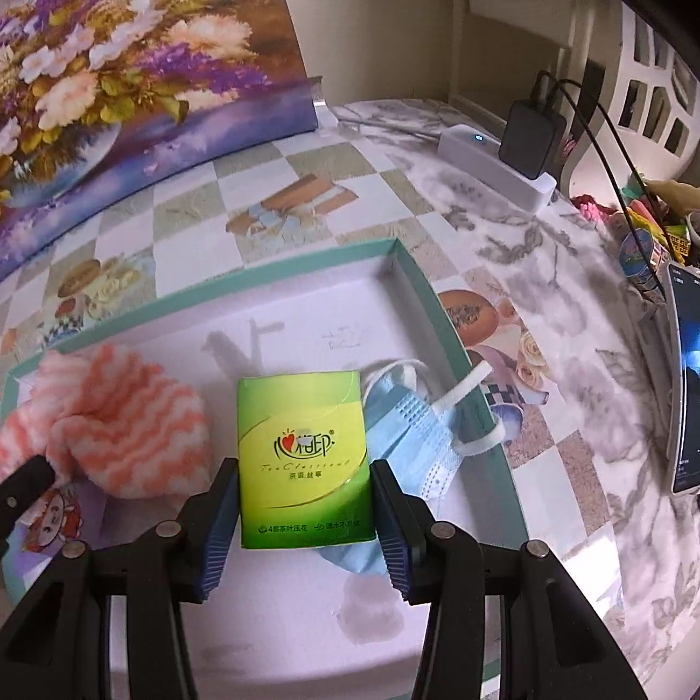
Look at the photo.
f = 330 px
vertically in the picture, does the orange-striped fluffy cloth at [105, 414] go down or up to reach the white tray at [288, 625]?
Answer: Down.
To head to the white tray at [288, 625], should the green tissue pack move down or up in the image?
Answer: Down.
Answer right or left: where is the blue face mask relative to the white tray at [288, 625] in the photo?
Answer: Right.
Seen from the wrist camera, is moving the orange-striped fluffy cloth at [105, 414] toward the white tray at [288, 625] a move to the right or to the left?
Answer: Right.
